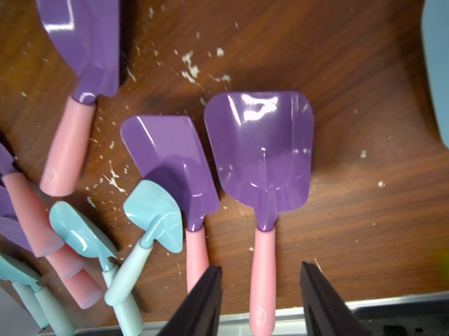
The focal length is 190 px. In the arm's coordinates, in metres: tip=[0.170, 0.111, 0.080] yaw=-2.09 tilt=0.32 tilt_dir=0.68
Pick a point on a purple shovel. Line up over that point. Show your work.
Purple shovel: at (80, 23)
Where the gripper would land: (277, 206)
Gap right in the image ≈ -0.148 m
Gap up in the image ≈ 0.125 m
Image right, in the arm's axes = (cos(yaw), sin(yaw)) = (cos(-2.09), sin(-2.09)) = (-0.496, -0.868)
Image up, in the arm's axes = (-sin(yaw), cos(yaw)) = (0.868, -0.496)
Move = gap right × image right + gap up × image up = -0.148 × (-0.496, -0.868) + 0.125 × (0.868, -0.496) = (0.182, 0.066) m
Goal = tip + move = (0.170, 0.111) + (0.182, 0.066) = (0.352, 0.177) m
Length of the move = √(0.182² + 0.066²) = 0.194 m
Lined up to begin with (within 0.02 m)? 0.194 ≥ 0.02, so no
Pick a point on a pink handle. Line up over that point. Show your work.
Pink handle: at (71, 139)
Where the gripper would land: (277, 206)
Gap right in the image ≈ -0.196 m
Gap up in the image ≈ 0.042 m
Image right, in the arm's axes = (cos(yaw), sin(yaw)) = (cos(-2.09), sin(-2.09)) = (-0.496, -0.868)
Image up, in the arm's axes = (-sin(yaw), cos(yaw)) = (0.868, -0.496)
Move = gap right × image right + gap up × image up = -0.196 × (-0.496, -0.868) + 0.042 × (0.868, -0.496) = (0.134, 0.149) m
Goal = tip + move = (0.170, 0.111) + (0.134, 0.149) = (0.304, 0.260) m
Length of the move = √(0.134² + 0.149²) = 0.200 m
Lined up to begin with (within 0.02 m)? 0.200 ≥ 0.02, so no
